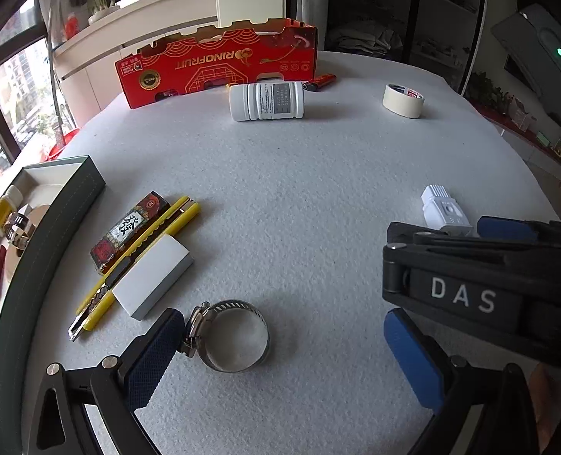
Which is closest to the camera between the steel hose clamp @ (228, 335) and the white felt table @ (309, 212)?
=> the steel hose clamp
Tell me the distance from the camera to the yellow utility knife @ (132, 259). Measure in inches. A rough figure will do.
=> 5 inches
am i right that the plug @ (444, 208) is further from camera than the white block @ (154, 277)
Return a boolean.
=> true
Taking 2 inches as the threshold, is the point at (305, 274) beyond it from the camera? Return a boolean.
=> true
I'd like the distance from the camera to the dark card pack @ (131, 227). Measure in inches. A rough figure will do.
=> 5 inches
Work out how far the white bottle @ (266, 100) is from the camera's viewpoint. Measure in inches. A rough figure will do.
=> 8 inches
What's the camera depth reading for the red carton @ (220, 66)? Measure in inches. A rough figure will do.
=> 11 inches
Which is more close to camera, the point at (193, 362) or the point at (262, 211)?
=> the point at (193, 362)
